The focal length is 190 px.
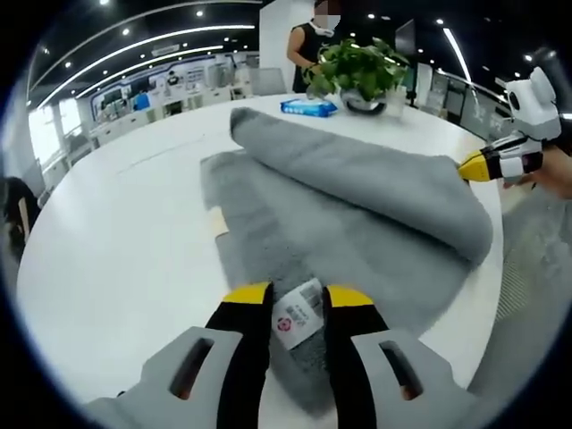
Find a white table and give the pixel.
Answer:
[116, 259]

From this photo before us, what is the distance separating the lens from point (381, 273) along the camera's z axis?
126mm

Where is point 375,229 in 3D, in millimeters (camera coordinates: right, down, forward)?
(75, 20, 160)

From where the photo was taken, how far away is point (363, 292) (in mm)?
114

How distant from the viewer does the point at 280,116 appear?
20.33 inches

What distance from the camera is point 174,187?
0.738 ft

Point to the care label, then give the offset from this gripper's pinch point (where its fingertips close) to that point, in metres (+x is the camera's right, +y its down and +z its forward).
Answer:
(298,319), offset (0.006, 0.018, -0.024)

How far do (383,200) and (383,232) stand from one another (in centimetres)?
2.9

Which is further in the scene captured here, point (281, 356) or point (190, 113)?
point (190, 113)

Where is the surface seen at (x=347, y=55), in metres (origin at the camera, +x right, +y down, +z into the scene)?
(0.181, -0.505, 0.464)

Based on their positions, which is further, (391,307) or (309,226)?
(309,226)

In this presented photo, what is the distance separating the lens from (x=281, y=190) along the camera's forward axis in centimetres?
20.3

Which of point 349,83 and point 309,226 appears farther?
point 349,83

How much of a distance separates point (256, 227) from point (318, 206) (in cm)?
6.4

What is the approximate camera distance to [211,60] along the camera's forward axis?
404.2 cm

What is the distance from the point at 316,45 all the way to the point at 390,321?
1.626 m

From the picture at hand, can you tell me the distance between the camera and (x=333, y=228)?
0.533 feet

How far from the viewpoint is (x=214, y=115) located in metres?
0.589

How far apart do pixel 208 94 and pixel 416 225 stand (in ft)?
8.908
